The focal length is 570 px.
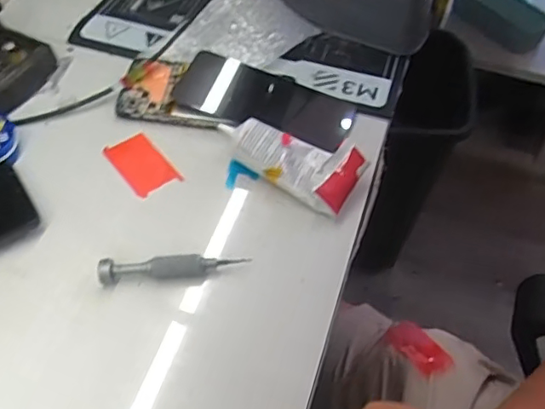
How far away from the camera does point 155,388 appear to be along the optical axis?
1.213ft

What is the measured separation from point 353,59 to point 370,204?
7.98 inches

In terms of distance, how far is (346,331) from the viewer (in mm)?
634

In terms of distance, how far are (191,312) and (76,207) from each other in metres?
0.138

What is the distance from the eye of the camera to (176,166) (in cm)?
48.7

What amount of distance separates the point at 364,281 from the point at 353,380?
2.423 feet

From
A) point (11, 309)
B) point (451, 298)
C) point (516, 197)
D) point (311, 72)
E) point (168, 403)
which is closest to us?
point (168, 403)

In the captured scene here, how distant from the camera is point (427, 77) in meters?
1.255

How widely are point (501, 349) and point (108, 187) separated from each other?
2.950 feet

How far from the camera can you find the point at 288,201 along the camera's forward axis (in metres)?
0.461

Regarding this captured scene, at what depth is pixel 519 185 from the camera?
4.823 feet

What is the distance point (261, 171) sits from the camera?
0.465m

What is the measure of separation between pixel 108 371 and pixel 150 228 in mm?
125

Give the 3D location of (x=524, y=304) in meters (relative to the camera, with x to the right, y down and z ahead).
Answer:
(0.255, 0.101, 0.571)

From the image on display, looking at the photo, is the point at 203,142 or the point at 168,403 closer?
the point at 168,403

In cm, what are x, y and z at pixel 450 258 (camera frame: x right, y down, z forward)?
(41.8, 12.7, 133.0)

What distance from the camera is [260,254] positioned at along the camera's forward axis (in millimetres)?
429

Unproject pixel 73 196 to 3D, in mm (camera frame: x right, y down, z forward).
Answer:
(-161, -7, 459)

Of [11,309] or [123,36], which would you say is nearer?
[11,309]

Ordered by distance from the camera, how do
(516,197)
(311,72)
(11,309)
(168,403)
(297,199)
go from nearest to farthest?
(168,403) → (11,309) → (297,199) → (311,72) → (516,197)

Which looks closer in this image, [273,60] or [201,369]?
[201,369]

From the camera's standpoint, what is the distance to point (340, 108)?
0.549m
